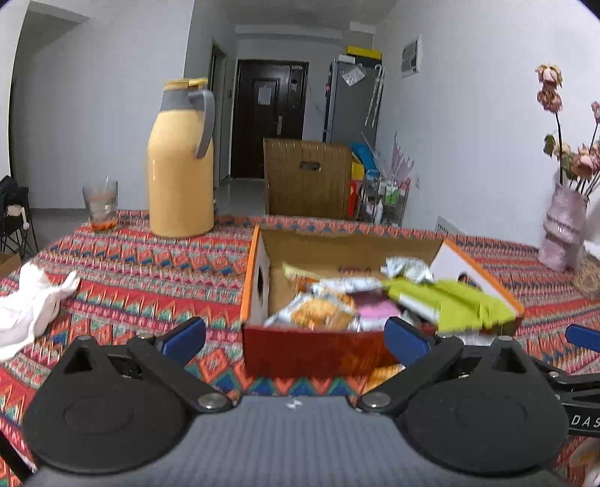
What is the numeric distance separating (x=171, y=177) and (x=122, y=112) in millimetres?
2550

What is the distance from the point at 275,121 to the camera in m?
4.27

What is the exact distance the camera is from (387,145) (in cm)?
241.9

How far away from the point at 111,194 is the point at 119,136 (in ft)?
8.04

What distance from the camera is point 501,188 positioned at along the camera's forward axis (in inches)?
37.24

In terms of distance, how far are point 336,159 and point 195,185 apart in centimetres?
79.5

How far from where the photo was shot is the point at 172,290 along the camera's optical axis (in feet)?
1.16

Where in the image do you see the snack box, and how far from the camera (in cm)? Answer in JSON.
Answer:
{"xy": [315, 352], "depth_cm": 22.5}

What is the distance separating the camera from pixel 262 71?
12.735 ft

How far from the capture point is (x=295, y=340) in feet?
0.71

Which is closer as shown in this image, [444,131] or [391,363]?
[391,363]

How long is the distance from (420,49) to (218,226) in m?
2.09

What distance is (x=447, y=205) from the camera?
4.609 ft

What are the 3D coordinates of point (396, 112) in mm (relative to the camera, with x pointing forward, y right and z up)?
(2176, 894, 1223)

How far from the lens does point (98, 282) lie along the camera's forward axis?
33.9 cm

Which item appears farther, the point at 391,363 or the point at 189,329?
the point at 391,363

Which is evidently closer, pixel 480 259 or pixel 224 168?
pixel 480 259

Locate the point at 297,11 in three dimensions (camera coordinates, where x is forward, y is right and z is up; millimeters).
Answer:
(2790, 30, 3263)
